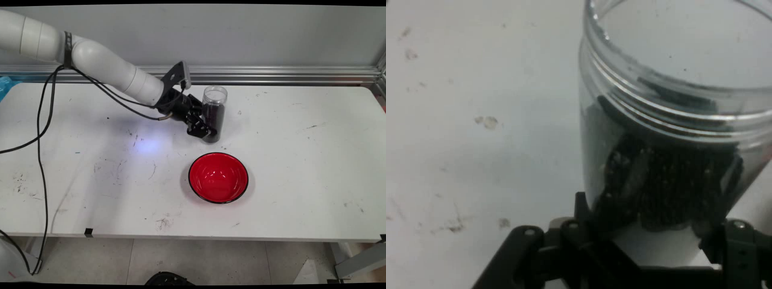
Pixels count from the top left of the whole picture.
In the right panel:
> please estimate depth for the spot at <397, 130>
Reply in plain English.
33.4 centimeters from the camera.
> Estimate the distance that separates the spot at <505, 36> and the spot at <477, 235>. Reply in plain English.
About 21.5 centimeters, straight-line.
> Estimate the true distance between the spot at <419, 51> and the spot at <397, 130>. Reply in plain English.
Approximately 10.1 centimeters.
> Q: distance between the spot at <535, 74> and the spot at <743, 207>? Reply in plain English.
approx 22.1 centimeters
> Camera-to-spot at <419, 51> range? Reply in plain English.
About 38.7 centimeters from the camera.
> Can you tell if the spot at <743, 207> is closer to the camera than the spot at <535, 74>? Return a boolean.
True
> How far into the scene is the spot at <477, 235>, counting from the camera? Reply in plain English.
I'd estimate 27.5 centimeters.
